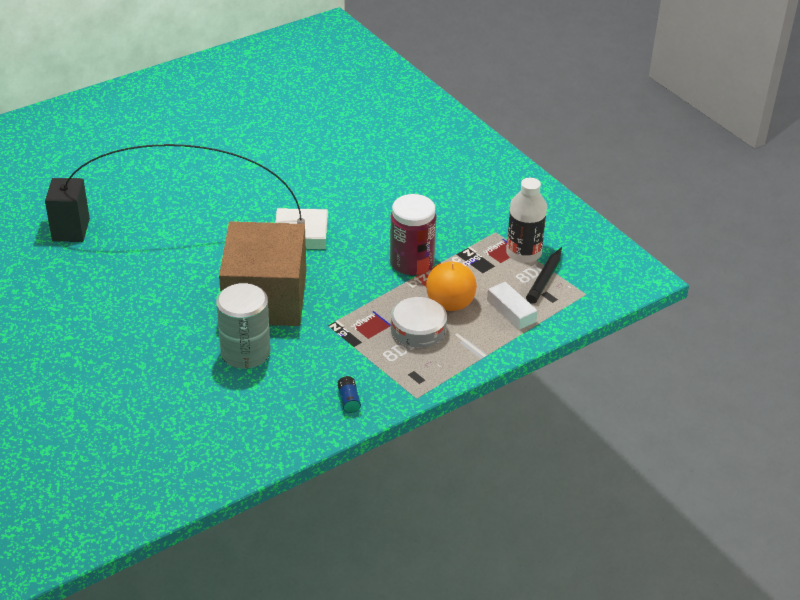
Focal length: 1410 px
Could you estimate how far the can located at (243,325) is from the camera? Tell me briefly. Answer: The depth is 2.03 metres.
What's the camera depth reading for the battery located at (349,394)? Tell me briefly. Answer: The depth is 2.02 metres.
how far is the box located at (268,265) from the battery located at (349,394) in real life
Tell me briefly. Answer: It's about 0.25 metres.
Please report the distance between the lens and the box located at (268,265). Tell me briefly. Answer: 2.12 metres.
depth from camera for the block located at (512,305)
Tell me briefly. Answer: Estimated at 2.17 metres.
